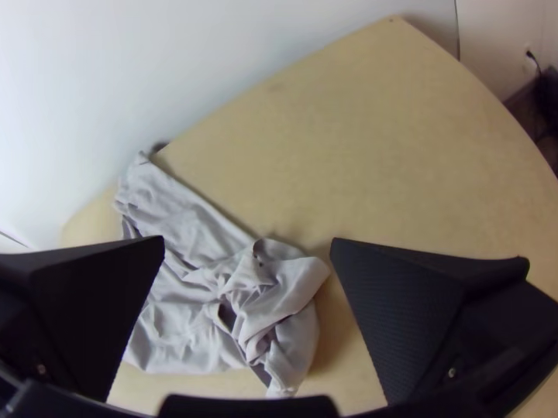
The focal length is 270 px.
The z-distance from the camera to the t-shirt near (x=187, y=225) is 0.429 meters.
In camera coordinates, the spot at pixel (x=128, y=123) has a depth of 0.527 meters.
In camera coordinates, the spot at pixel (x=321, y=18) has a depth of 0.444 meters.
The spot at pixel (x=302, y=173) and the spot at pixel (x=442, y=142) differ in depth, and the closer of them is the spot at pixel (x=442, y=142).
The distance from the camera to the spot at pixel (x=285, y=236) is 0.357 meters.
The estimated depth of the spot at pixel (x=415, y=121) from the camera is 0.324 meters.
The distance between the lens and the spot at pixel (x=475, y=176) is 0.261 meters.
